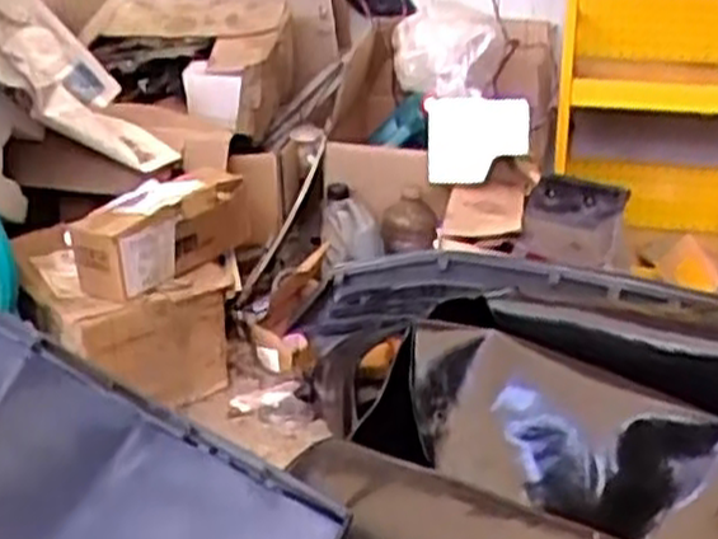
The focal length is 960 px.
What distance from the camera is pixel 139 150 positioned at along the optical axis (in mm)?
1700

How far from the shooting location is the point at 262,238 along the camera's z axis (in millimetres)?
1840

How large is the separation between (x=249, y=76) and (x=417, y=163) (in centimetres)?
36.0

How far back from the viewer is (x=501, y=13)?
1948 millimetres

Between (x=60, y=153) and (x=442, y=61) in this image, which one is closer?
(x=60, y=153)

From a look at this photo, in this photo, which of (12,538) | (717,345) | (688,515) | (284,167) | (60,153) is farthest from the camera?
(284,167)

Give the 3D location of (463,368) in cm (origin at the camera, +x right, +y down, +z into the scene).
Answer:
(11.9, 11.3, 109.1)

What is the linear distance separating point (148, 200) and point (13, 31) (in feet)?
1.088

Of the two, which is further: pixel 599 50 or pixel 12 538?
pixel 599 50

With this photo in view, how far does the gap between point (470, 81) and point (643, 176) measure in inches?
17.44

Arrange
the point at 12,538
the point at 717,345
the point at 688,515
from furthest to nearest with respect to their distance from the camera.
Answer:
1. the point at 717,345
2. the point at 688,515
3. the point at 12,538

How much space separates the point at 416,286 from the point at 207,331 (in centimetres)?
44.3

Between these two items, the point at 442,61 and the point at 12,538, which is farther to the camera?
the point at 442,61

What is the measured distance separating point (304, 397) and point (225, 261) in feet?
1.048

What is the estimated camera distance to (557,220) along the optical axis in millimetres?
1512

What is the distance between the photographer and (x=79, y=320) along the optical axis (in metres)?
1.509

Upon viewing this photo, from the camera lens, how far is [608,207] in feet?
5.125

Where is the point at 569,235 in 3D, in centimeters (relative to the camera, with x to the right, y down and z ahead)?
(32.9, -5.3, 147.8)

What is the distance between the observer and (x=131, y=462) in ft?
1.519

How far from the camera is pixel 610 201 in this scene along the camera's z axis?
1570mm

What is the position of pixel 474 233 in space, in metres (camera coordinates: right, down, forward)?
(0.186, -0.058, 1.532)

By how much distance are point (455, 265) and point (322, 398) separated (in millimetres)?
383

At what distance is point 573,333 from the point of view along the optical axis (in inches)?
43.08
